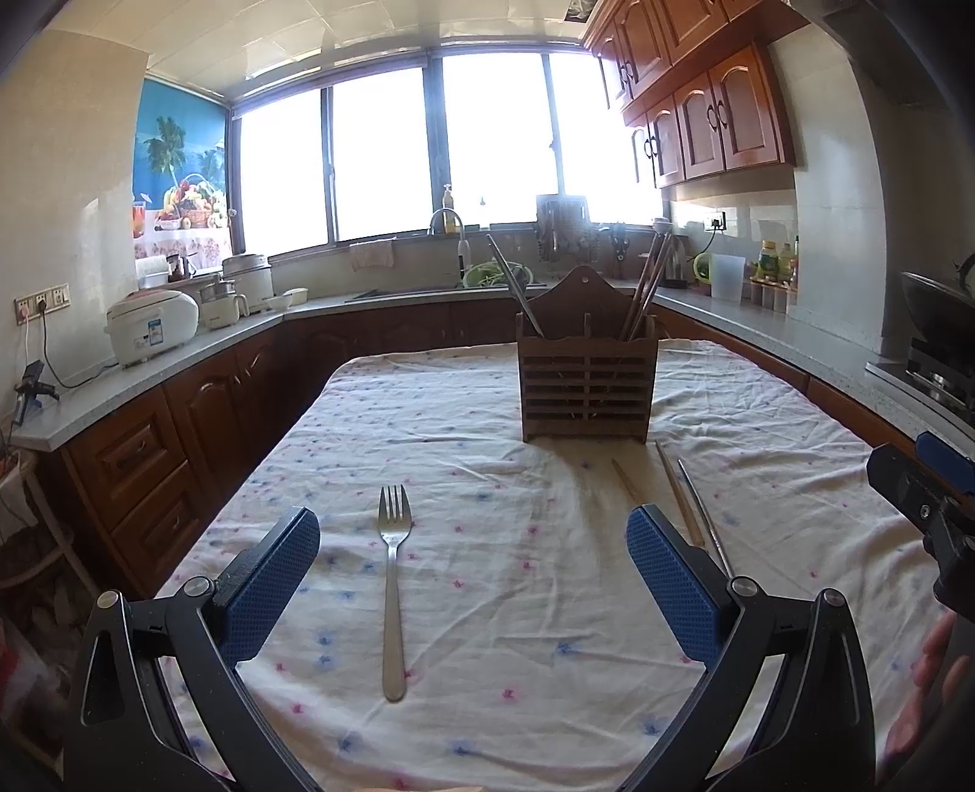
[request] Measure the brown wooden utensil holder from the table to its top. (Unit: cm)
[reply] About 15.7 cm.
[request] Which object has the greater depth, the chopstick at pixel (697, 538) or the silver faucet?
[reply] The silver faucet.
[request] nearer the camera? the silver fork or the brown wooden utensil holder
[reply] The silver fork.
